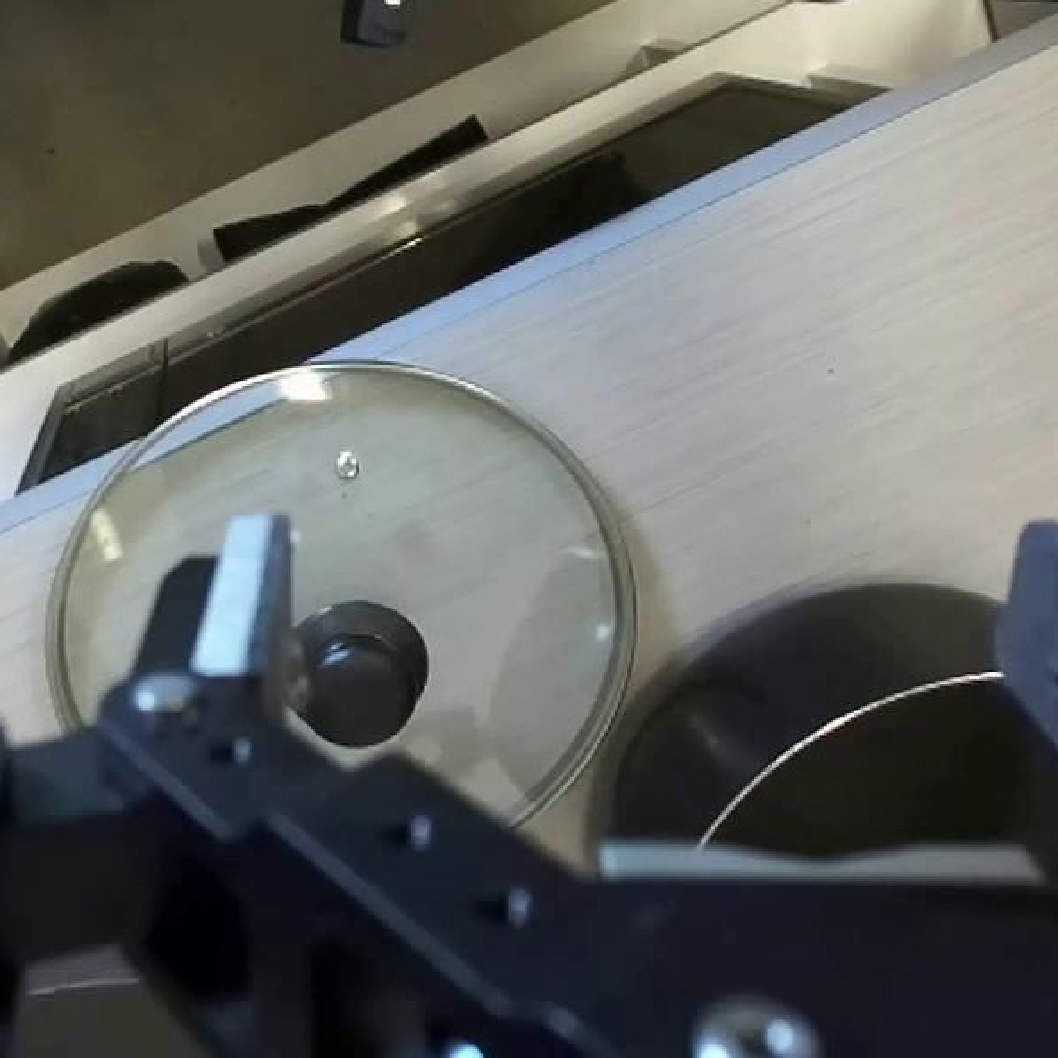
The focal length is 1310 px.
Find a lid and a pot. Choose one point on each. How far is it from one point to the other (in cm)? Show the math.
Lid: at (485, 540), depth ≈ 55.3 cm
Pot: at (808, 681), depth ≈ 51.8 cm
Offset across the image ≈ 13.6 cm
Depth offset = 55.3 - 51.8 = 3.5 cm
Distance = √(offset across the image² + depth offset²) = √(13.6² + 3.5²) = 14.0 cm
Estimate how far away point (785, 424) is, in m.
0.557
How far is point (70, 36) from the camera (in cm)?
137.7
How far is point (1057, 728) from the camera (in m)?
0.149
